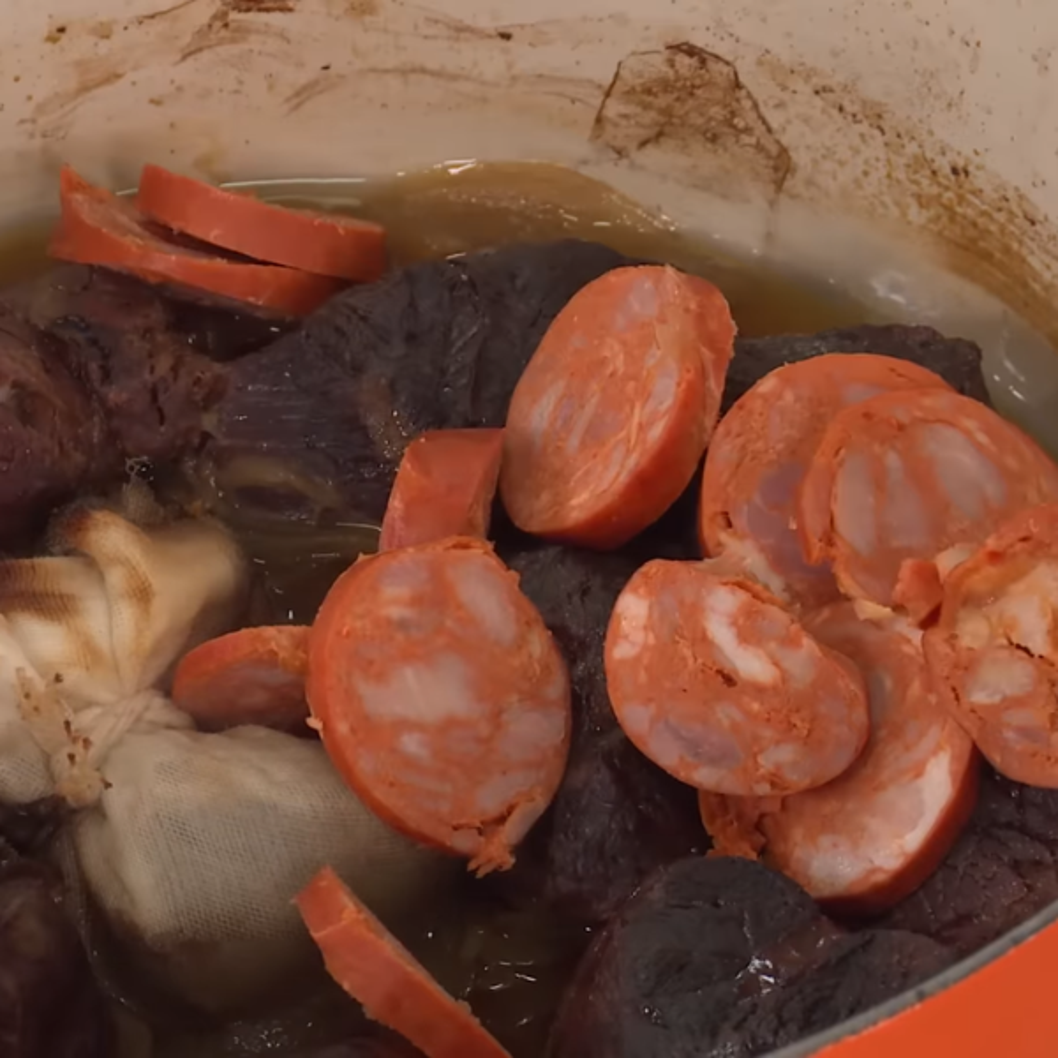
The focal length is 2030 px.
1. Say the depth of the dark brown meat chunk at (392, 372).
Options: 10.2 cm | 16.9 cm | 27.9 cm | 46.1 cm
27.9 cm
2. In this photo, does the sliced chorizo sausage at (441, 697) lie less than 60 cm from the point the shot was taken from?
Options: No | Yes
Yes
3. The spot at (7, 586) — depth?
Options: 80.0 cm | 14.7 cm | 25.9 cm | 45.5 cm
25.9 cm
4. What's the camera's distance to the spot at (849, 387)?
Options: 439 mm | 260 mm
260 mm
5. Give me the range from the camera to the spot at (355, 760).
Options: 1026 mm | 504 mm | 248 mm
248 mm
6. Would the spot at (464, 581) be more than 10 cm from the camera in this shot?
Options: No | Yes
Yes
